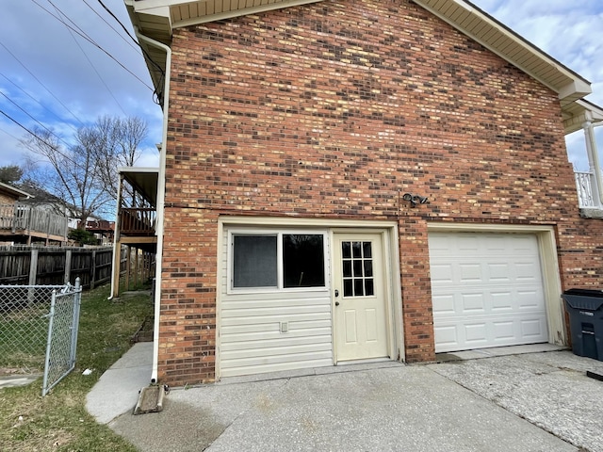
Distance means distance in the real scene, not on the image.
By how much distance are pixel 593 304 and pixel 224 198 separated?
6.69 metres

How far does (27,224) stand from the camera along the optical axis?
50.1 ft

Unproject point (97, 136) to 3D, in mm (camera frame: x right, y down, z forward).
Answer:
(-17892, -7892, 27703)

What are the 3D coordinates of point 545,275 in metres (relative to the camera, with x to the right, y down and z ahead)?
(5.19, 1.05, 6.70)

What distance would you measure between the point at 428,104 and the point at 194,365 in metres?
6.23

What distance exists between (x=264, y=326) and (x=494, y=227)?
15.9 feet

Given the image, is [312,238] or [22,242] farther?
[22,242]

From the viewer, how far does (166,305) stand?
4.55 m

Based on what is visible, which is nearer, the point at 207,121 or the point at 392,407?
the point at 392,407

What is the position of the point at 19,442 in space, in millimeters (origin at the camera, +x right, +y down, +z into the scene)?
(-2729, 2091, 3055)

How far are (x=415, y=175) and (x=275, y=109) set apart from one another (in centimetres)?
282

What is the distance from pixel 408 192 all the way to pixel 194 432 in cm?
485

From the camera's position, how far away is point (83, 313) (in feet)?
29.8

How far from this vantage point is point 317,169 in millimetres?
5426

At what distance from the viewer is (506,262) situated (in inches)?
259

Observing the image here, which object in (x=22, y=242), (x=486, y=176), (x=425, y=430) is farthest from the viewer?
(x=22, y=242)

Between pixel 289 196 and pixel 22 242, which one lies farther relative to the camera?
pixel 22 242

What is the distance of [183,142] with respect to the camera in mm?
4957

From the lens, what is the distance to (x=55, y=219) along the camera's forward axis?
18.3 metres

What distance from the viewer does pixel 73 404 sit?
12.8 ft

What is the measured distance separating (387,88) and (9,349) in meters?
8.67

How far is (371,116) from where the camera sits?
5891 millimetres

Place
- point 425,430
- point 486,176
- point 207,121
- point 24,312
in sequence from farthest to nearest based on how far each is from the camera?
point 24,312 → point 486,176 → point 207,121 → point 425,430
